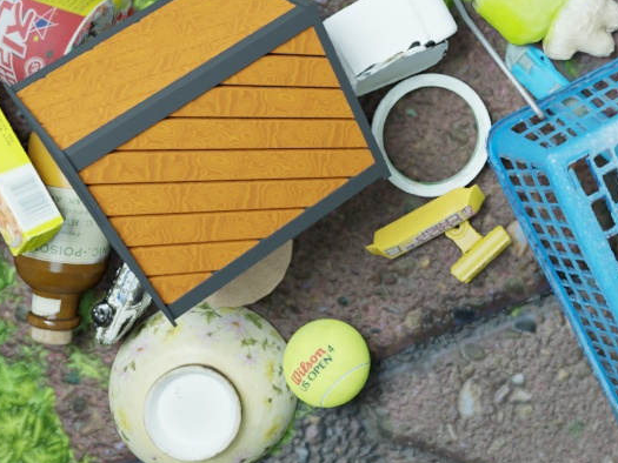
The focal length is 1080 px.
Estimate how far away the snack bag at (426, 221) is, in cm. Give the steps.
Edge pixels: (372, 253), (482, 191)
Physical span ~ 9.7 cm
Span in the image = sqrt((482 - 372)**2 + (253 - 191)**2) = 126 px
Distance from the camera = focal length * physical span / span in the image = 1080 * 9.7 / 126 = 83.1 cm
